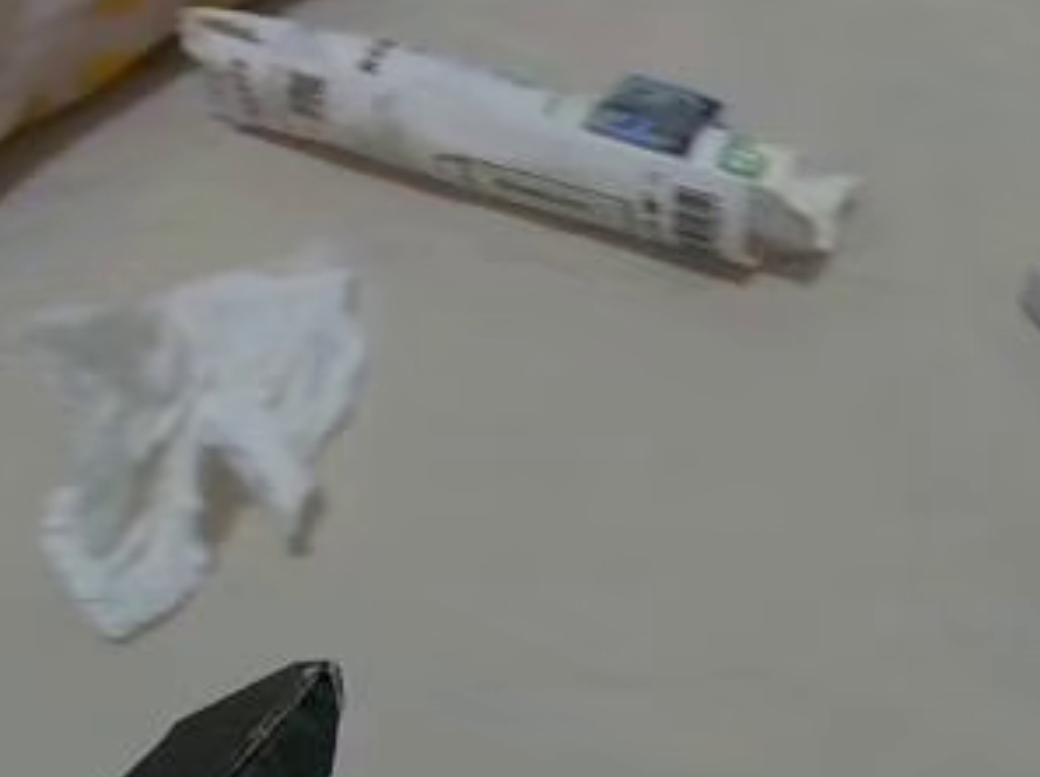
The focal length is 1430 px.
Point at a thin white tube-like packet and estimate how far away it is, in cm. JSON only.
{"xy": [646, 159], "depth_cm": 27.8}
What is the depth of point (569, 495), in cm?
25.5
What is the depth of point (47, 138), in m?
0.31
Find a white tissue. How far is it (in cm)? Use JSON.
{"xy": [236, 369], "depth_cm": 26.5}
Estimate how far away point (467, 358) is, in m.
0.27
